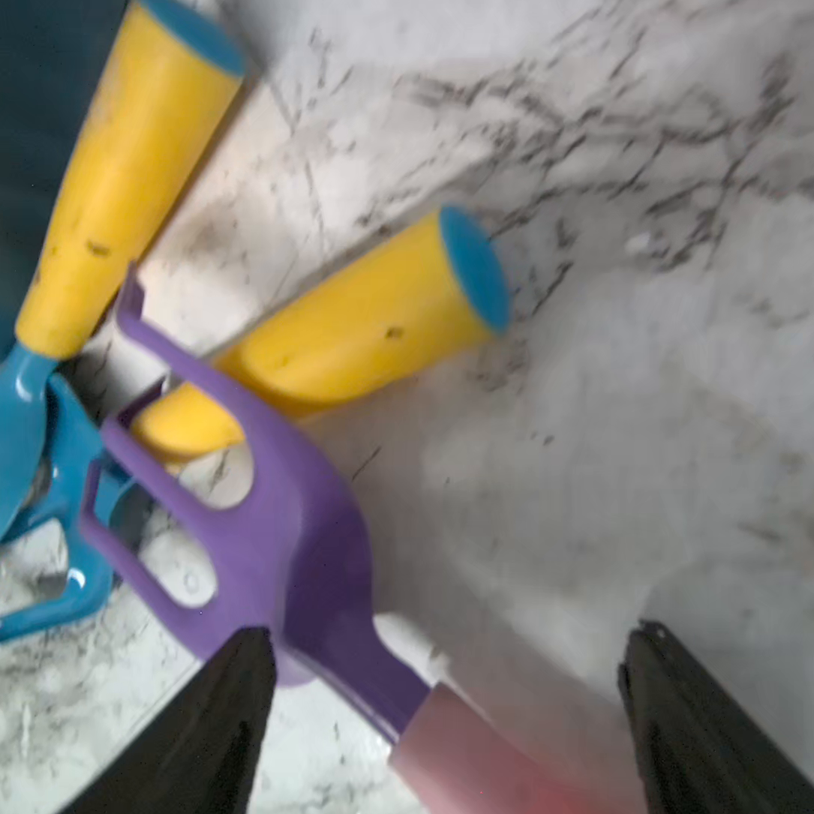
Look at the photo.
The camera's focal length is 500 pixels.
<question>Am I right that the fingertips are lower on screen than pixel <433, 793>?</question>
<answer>No.</answer>
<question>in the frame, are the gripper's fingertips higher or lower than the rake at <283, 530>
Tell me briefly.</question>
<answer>In the frame, the gripper's fingertips appear lower than the rake at <283, 530>.</answer>
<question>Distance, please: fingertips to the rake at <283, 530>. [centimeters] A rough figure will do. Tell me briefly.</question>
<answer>From the end effector fingertips to the rake at <283, 530> it is 4 centimetres.</answer>
